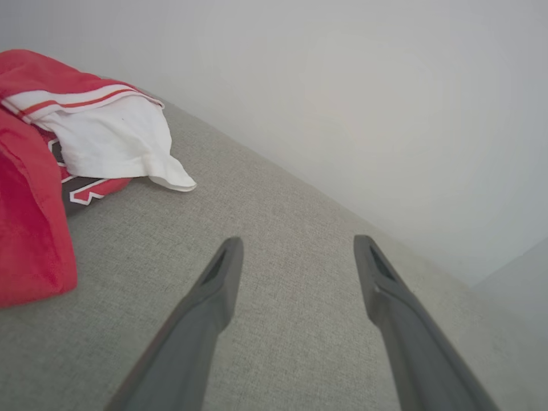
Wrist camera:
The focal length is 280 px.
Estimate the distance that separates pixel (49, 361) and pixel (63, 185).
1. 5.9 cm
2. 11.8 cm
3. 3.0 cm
2.
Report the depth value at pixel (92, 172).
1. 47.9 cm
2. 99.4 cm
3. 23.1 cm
3.
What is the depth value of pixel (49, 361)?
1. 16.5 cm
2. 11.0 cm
1.
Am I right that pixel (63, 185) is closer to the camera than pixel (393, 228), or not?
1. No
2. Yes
2.
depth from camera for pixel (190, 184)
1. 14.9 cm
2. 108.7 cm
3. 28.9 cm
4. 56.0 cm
3.
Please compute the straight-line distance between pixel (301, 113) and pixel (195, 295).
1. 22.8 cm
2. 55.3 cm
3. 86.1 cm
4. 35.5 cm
2.
